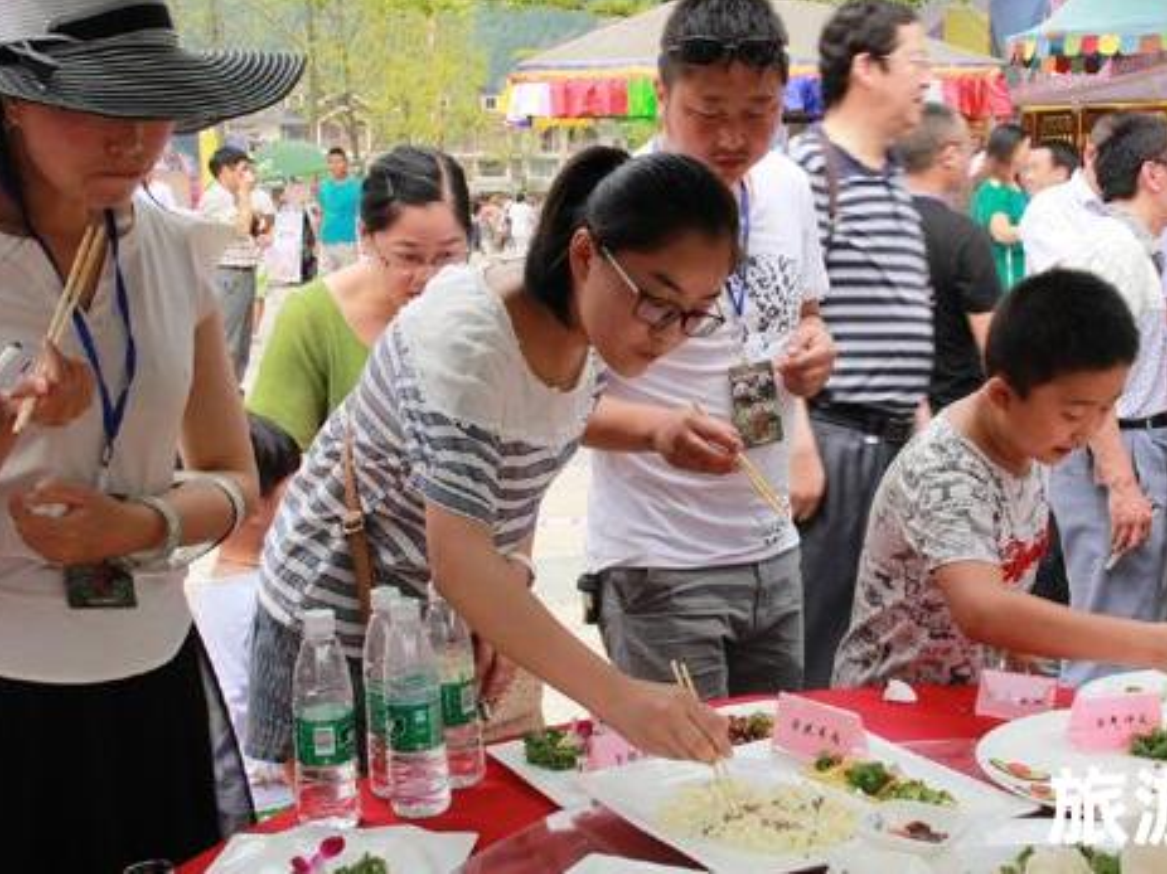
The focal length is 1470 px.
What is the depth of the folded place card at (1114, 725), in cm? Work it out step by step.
Edges: (1067, 722), (1160, 722)
Physical span ≈ 10.1 cm
Apparent span = 1160 − 1067 = 93 px
Depth = focal length × physical span ÷ apparent span = 1470 × 10.1 ÷ 93 = 159.6 cm
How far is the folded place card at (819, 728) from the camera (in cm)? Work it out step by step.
Edges: (774, 720), (867, 749)
Physical span ≈ 10.4 cm
Apparent span = √((867 − 774)² + (749 − 720)²) = 97 px
Depth = focal length × physical span ÷ apparent span = 1470 × 10.4 ÷ 97 = 157.6 cm
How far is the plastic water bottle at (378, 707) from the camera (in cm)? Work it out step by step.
Edges: (384, 586), (372, 793)
Physical span ≈ 21.3 cm
Apparent span = √((384 − 372)² + (793 − 586)²) = 207 px
Depth = focal length × physical span ÷ apparent span = 1470 × 21.3 ÷ 207 = 151.3 cm
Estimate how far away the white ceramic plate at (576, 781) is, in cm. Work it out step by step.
Edges: (489, 754), (774, 706)
Physical span ≈ 29.8 cm
Apparent span = √((774 − 489)² + (754 − 706)²) = 289 px
Depth = focal length × physical span ÷ apparent span = 1470 × 29.8 ÷ 289 = 151.6 cm
